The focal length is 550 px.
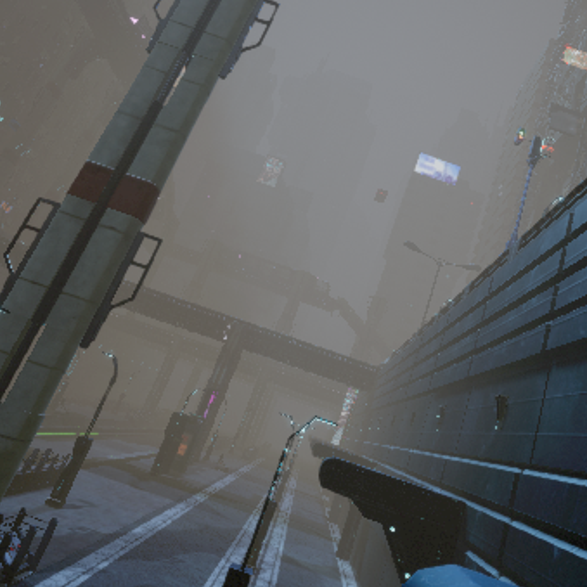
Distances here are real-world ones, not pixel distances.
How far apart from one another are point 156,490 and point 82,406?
41530mm

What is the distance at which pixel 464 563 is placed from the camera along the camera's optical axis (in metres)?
12.4

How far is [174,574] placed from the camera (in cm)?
1948

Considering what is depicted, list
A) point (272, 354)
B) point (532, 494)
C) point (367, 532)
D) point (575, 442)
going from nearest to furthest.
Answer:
point (575, 442)
point (532, 494)
point (367, 532)
point (272, 354)

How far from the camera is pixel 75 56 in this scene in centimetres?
6568

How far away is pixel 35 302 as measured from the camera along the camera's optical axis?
15.7m

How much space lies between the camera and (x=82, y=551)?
19.0 metres

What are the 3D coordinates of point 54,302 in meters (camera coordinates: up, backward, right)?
(-0.11, -15.77, -6.05)

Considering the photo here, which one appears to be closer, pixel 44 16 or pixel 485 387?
pixel 485 387

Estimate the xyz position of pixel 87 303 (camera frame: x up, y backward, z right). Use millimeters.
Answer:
(-163, -15656, -5210)

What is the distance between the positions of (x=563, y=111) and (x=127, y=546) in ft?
167

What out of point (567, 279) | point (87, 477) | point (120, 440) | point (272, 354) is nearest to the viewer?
point (567, 279)

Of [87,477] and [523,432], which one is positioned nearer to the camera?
[523,432]

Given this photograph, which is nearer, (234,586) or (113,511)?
(234,586)

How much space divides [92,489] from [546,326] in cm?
2331

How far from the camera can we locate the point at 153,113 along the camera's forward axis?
16812mm

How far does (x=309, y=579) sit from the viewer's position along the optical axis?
24028mm

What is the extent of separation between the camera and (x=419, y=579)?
253cm

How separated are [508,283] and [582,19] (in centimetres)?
7543

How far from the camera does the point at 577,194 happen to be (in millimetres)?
13507

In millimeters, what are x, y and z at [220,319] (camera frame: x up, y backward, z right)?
(-1991, -50321, -5867)

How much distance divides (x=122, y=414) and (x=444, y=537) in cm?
6943

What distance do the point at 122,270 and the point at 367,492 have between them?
28.7ft
